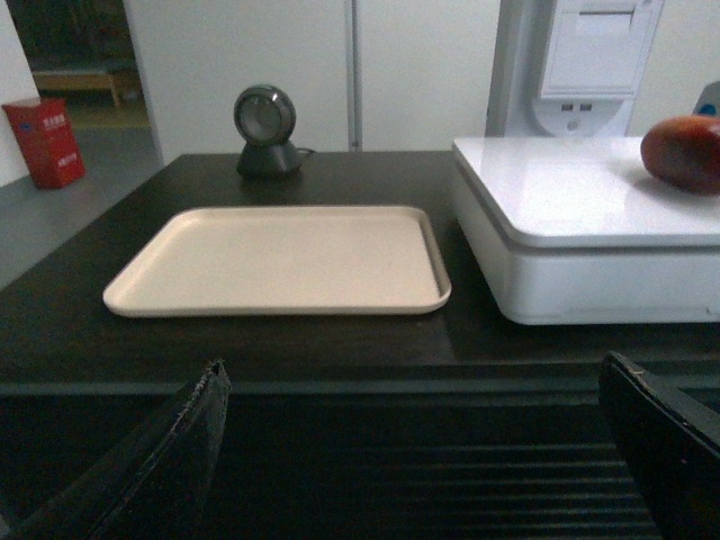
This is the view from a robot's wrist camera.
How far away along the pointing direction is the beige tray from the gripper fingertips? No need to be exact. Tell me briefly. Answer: Approximately 34 cm.
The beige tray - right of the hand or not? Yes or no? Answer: no
